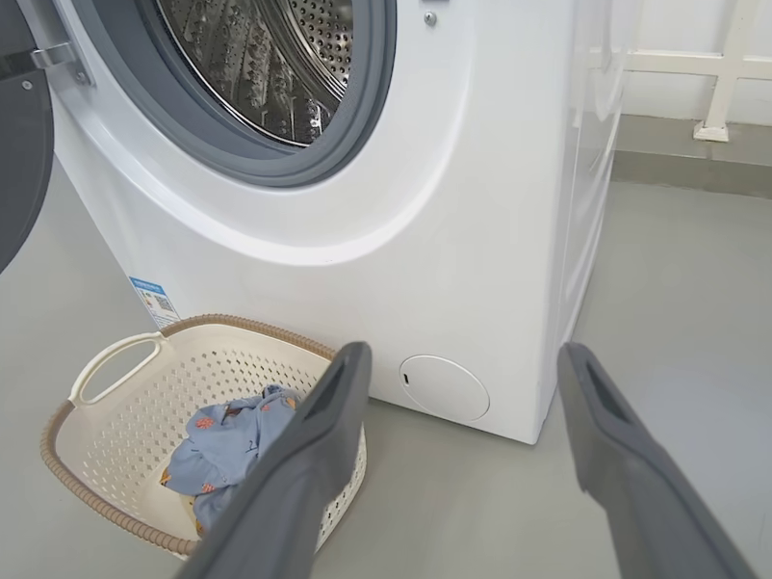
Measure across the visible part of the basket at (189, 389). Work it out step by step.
Actual span ~ 22.8 cm
Endpoints: (99, 512), (242, 319)
Span in the image = sqrt((242 - 99)**2 + (512 - 319)**2) = 240 px
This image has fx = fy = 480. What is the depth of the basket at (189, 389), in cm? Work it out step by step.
Depth = focal length * actual span / span in the image = 480 * 22.8 / 240 = 45.6 cm
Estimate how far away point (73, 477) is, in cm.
39.2
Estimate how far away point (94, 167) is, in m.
0.515
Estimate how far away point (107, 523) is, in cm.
49.7
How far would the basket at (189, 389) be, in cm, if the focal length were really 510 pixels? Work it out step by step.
Depth = focal length * actual span / span in the image = 510 * 22.8 / 240 = 48.5 cm
